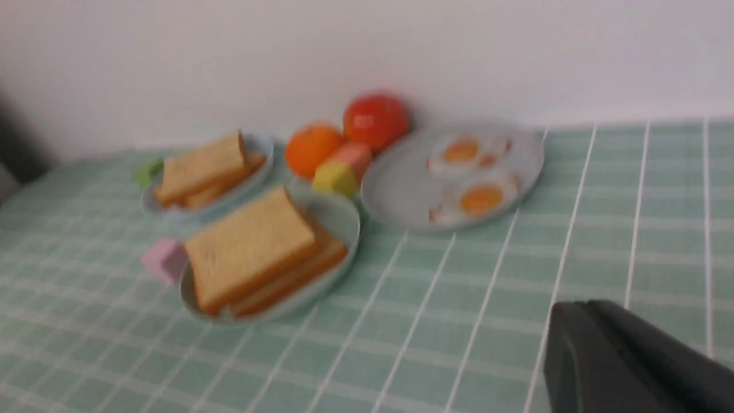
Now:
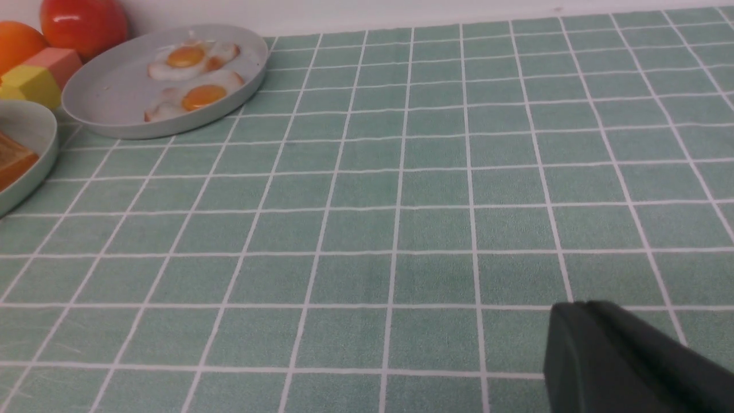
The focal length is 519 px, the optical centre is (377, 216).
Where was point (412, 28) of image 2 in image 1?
[704, 119]
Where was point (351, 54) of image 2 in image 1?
[632, 148]
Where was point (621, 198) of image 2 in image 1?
out of view
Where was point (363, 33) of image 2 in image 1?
[645, 124]
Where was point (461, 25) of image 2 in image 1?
out of view
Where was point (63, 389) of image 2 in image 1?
out of view
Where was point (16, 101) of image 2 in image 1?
[326, 193]
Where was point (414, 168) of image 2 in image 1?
[724, 300]
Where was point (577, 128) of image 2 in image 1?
out of view
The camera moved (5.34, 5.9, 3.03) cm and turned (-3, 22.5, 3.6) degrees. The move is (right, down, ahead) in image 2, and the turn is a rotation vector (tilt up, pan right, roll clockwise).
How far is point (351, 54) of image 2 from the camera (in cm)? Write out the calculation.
Match in image 1: (632, 148)
Lens distortion: small
With the camera's turn undone = (632, 148) rotated by (3, -22.5, -3.6) degrees = (406, 120)
Parallax in y = 120 - 54 = 66 px
Pixels from centre = 120 - 216 = -96 px
Depth = (focal length * move down - pixels from centre * move ahead) / parallax = (519 * 5.9 - (-96) * 3.03) / 66 = (3062.1 - (-290.88)) / 66 = 3352.98 / 66 = 50.8 cm
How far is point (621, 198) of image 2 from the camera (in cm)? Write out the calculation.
Match in image 1: out of view, so can't triangulate
Depth ≈ 32.6 cm
